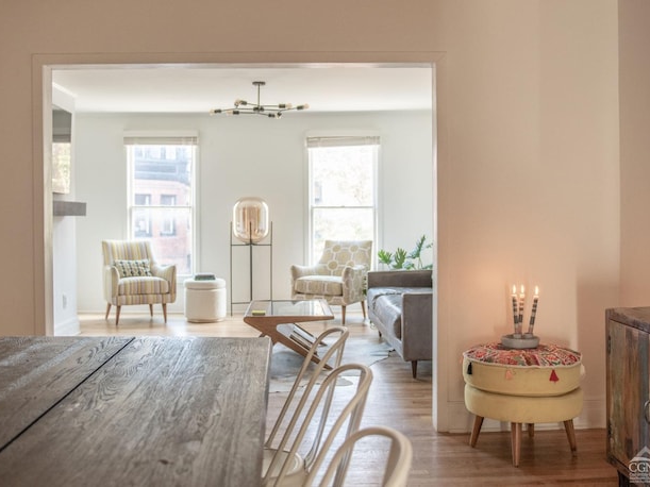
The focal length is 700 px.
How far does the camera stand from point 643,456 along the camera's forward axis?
2.72 meters

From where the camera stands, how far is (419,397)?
4728mm

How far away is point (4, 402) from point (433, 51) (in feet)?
9.92

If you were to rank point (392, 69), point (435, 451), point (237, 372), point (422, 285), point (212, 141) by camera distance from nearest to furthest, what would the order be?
point (237, 372) → point (435, 451) → point (392, 69) → point (422, 285) → point (212, 141)

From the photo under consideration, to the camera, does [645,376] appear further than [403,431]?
No

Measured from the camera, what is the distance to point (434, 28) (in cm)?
391

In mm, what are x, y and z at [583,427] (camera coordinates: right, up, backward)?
(1470, -1050, -3971)

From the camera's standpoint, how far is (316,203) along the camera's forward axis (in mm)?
8954

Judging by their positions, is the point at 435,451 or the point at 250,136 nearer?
the point at 435,451

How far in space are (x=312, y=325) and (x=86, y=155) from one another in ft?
11.8

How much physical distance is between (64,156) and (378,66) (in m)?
4.27

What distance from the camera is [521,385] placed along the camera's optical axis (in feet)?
11.1

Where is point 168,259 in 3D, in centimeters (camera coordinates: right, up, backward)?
(-201, -21, -898)

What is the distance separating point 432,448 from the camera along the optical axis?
3.64 meters

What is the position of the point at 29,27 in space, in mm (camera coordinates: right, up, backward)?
(-1623, 1188, -3844)

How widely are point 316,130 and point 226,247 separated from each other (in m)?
1.87

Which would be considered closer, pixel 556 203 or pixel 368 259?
pixel 556 203

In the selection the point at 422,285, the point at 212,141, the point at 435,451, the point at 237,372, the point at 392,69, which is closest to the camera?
the point at 237,372

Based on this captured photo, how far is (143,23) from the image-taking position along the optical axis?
386 cm

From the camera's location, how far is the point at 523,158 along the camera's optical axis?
3.95m

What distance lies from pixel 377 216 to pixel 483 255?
496 centimetres

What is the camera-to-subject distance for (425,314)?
514cm

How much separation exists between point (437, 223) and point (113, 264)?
519 centimetres
